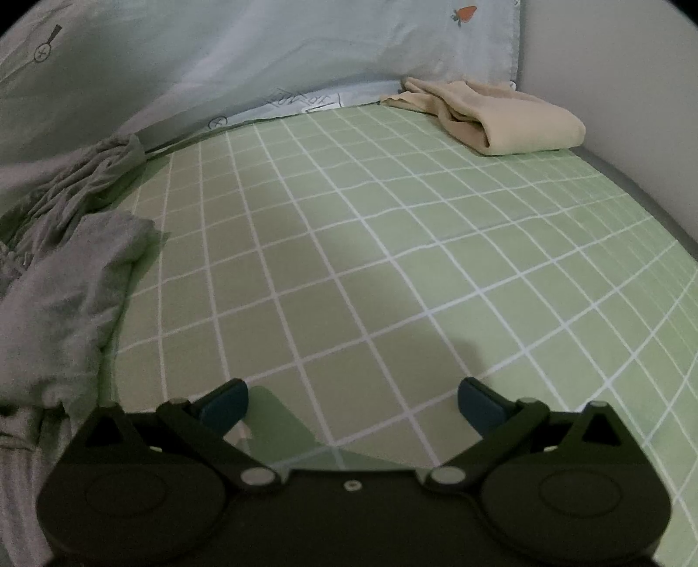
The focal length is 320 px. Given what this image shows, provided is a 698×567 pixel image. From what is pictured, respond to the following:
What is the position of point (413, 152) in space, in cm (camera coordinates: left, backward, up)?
(-6.0, -30.4, 15.1)

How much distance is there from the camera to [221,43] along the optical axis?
27.6cm

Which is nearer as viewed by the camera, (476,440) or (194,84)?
(476,440)

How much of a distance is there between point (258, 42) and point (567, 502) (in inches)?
18.22

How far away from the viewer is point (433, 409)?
0.14 meters

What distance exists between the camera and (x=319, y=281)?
190 millimetres

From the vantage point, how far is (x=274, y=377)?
0.15m

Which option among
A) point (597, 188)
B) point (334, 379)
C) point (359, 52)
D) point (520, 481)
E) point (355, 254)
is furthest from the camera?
point (359, 52)

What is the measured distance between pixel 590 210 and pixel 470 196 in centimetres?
14.0

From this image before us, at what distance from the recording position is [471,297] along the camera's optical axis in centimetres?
18.0

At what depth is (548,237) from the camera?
21.9 cm

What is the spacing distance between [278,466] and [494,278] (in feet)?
0.53

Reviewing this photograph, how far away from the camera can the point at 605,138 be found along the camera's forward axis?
32.8 cm

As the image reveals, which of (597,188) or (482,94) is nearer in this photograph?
(597,188)

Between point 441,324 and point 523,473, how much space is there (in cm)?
12.1

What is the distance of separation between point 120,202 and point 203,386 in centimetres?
26.4

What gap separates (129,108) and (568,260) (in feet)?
1.63

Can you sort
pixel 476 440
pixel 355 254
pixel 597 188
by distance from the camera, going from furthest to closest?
pixel 597 188 > pixel 355 254 > pixel 476 440

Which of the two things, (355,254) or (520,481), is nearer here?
(520,481)

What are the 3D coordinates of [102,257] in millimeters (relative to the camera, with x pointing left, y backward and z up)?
(206, -204, 35)

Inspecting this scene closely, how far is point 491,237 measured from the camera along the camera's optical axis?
216mm

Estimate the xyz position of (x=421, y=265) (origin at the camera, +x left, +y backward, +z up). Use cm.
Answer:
(-4.1, -19.7, 2.1)

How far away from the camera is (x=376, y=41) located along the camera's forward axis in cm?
34.4
